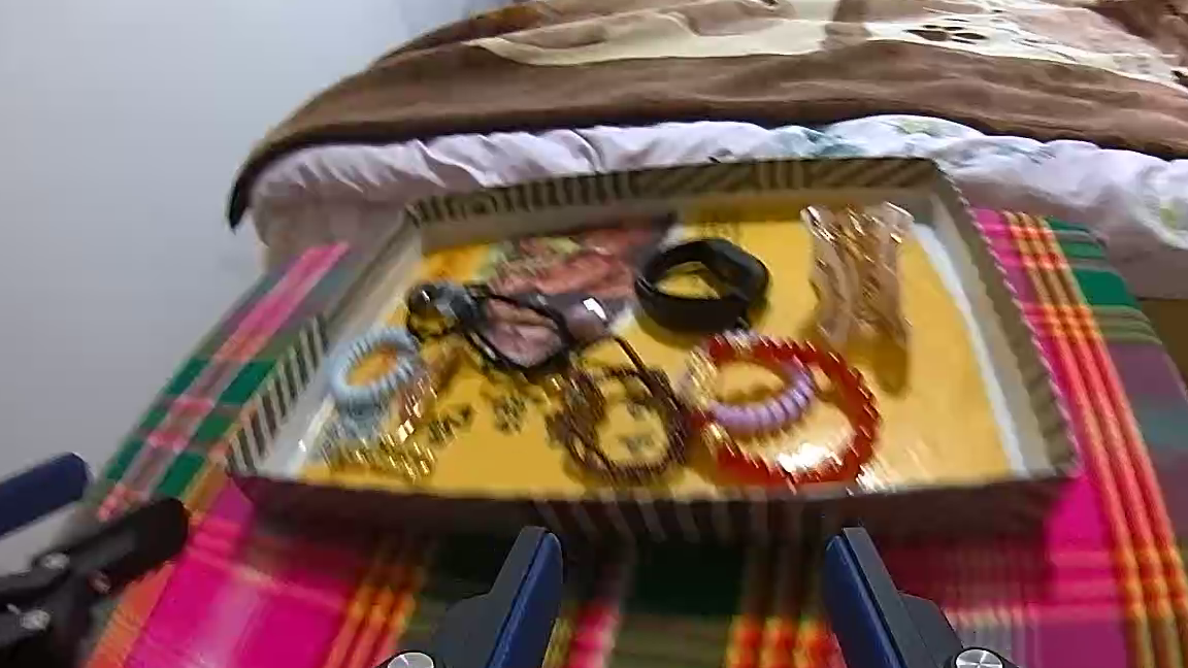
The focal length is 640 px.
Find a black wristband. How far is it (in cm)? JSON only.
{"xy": [684, 313], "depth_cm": 27.8}
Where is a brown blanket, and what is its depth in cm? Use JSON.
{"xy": [1125, 62], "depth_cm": 81.1}
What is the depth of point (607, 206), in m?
0.371
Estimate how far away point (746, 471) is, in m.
0.224
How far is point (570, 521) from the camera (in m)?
0.196
